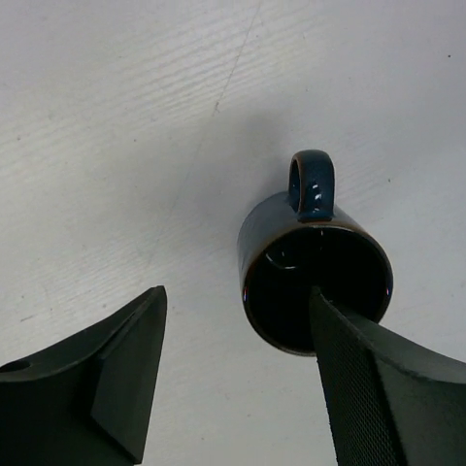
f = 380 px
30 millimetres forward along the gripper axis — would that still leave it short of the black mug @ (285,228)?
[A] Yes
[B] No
[B]
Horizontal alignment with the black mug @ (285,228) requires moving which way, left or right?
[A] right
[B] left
[A]
